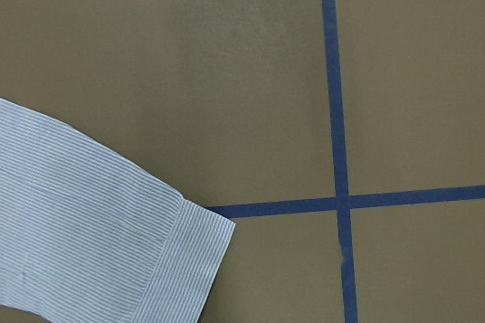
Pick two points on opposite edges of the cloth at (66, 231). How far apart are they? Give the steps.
True span ≈ 13.5 cm
Opposite edges: (35, 312), (101, 145)
Span in the image = √((101 − 35)² + (312 − 145)²) = 180 px
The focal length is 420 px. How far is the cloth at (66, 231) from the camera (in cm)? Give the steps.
Depth = focal length × true span / span in the image = 420 × 13.5 / 180 = 31.5 cm
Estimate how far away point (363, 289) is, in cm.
31.3
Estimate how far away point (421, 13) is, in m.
0.307
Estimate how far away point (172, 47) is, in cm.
31.2
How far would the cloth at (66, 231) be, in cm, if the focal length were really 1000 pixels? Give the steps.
Depth = focal length × true span / span in the image = 1000 × 13.5 / 180 = 75.0 cm
